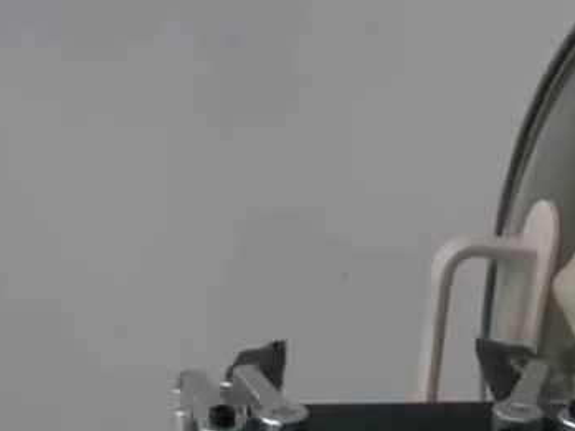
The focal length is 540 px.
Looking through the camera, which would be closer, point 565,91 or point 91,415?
point 565,91

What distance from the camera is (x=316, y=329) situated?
577mm

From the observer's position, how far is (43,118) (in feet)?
1.911

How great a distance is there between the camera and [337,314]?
1.870 ft

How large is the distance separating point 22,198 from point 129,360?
0.204m

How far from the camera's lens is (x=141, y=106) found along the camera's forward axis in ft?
1.847

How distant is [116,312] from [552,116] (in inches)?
19.14

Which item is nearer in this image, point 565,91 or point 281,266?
point 565,91

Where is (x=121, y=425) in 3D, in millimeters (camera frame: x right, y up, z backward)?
(-184, -235, -630)

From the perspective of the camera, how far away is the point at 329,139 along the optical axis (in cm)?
53.8

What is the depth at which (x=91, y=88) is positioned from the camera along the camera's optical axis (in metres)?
0.568

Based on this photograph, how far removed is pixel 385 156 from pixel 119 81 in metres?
0.273

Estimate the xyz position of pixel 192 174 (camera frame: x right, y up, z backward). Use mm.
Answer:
(-94, 41, -566)

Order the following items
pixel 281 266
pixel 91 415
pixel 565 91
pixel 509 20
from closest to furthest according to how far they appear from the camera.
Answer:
pixel 565 91
pixel 509 20
pixel 281 266
pixel 91 415

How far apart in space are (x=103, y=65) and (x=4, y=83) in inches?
4.15

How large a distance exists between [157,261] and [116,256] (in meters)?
0.044

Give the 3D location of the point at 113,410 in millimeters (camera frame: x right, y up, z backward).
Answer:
(-192, -217, -628)

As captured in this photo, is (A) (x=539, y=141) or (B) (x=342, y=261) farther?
(B) (x=342, y=261)

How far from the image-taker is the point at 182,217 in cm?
57.7

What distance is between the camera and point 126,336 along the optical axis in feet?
2.000

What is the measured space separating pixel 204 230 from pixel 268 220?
68 mm

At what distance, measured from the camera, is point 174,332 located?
0.601m

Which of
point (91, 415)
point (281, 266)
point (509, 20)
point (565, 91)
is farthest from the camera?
point (91, 415)
